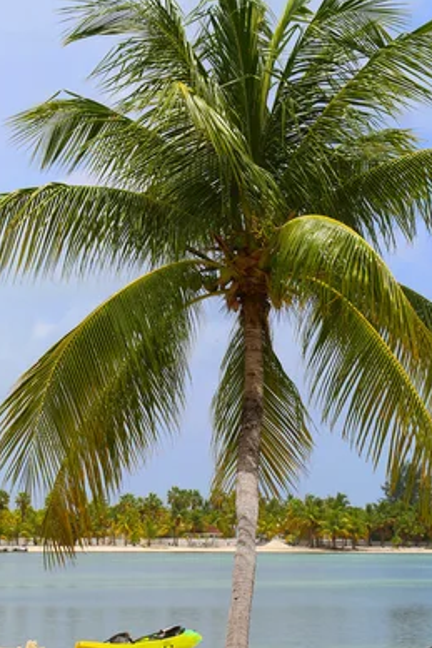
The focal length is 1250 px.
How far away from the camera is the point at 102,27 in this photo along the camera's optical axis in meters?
11.6

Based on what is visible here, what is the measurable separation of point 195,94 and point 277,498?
4.55 m

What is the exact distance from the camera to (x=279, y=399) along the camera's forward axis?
13.0 metres

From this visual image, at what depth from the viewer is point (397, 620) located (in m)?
47.7

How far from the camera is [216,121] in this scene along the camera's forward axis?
33.7ft

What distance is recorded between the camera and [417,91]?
467 inches

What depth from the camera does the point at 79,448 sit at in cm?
1117

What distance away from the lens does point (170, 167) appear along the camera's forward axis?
11.5m

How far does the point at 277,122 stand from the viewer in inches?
460

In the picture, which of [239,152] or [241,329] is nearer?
[239,152]

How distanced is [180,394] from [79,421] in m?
1.64

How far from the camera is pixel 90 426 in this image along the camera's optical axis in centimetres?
1131

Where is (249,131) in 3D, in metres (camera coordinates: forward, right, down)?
(11.42, 0.30, -1.76)

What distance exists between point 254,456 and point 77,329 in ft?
6.62

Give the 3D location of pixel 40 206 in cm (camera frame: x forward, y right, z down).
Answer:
(1112, -155, -104)

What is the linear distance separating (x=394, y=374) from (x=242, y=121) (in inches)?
109

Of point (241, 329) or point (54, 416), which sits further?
point (241, 329)

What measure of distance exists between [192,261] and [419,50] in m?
2.89

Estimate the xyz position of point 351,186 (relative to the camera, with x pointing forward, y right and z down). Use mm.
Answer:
(11814, 1278, -1301)

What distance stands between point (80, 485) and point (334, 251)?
325cm
